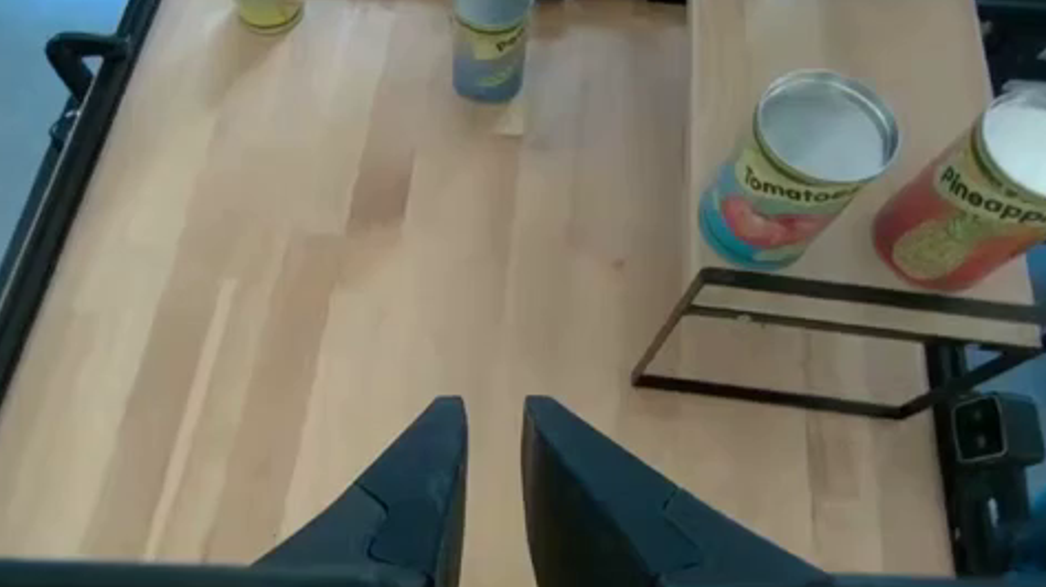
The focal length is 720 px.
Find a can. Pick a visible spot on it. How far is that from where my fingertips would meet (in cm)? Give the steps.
Where the fingertips would meet: at (489, 430), depth ≈ 11.0 cm
Can: at (817, 151), depth ≈ 34.9 cm
Ahead = object depth − fingertip depth = 34.9 − 11.0 = 23.9 cm
Right of the fingertips ≈ 18.4 cm
Down from the fingertips ≈ -9.5 cm
Total distance = √(ahead² + right² + down²) = √(23.9² + 18.4² + (-9.5)²) = 31.6 cm
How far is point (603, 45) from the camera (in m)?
0.695
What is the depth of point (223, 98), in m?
0.679
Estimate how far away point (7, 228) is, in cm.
157.8
